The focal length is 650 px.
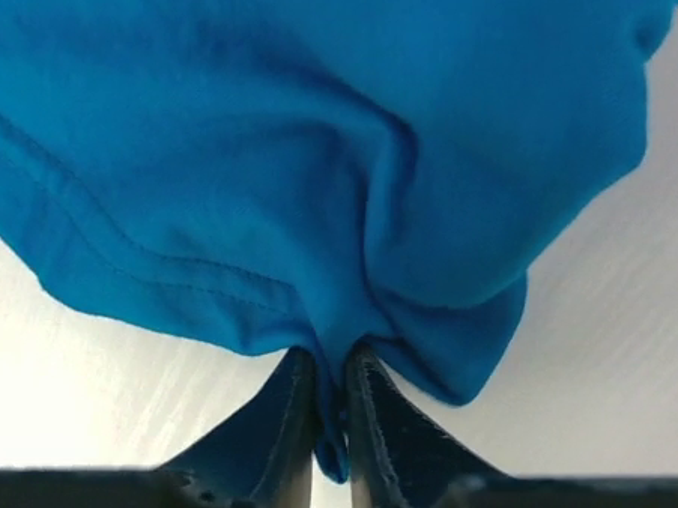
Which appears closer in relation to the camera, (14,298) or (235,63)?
(235,63)

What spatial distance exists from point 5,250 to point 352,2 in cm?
9.6

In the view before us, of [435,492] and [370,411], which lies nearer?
[435,492]

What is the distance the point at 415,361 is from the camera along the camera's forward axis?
14.3 cm

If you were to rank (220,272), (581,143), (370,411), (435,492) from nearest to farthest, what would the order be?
(435,492)
(370,411)
(581,143)
(220,272)

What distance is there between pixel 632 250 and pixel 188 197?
0.09m

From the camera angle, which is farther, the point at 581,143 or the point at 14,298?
the point at 14,298

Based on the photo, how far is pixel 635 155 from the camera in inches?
4.76

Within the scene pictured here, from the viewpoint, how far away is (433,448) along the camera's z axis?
8.4cm

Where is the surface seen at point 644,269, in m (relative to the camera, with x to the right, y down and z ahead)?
(0.066, 0.003, 0.139)

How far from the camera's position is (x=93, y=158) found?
0.446 feet

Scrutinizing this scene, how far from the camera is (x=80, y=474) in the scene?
1.35 inches

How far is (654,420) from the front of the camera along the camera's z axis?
0.492 ft

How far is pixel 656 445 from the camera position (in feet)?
0.50

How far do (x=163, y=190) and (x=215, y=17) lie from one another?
3.6 centimetres

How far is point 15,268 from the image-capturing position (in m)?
0.15

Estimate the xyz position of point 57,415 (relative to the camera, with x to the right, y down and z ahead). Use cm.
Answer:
(-7.1, 4.1, 16.1)

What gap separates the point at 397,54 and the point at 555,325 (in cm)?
6.9

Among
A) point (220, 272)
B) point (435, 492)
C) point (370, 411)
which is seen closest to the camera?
point (435, 492)

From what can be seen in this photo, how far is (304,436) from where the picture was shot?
3.52 inches

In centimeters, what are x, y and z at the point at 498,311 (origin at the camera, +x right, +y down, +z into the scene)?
(3.4, 1.2, 13.8)

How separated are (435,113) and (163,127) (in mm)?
54
